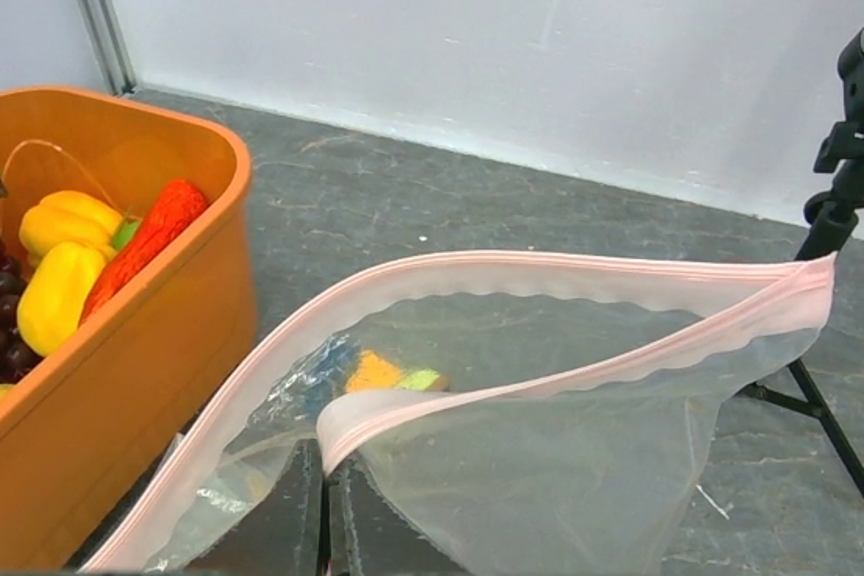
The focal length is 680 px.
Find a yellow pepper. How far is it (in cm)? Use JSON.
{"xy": [72, 264], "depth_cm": 46.8}
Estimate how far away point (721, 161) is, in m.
0.625
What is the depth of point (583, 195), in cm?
65.7
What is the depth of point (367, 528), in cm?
9.4
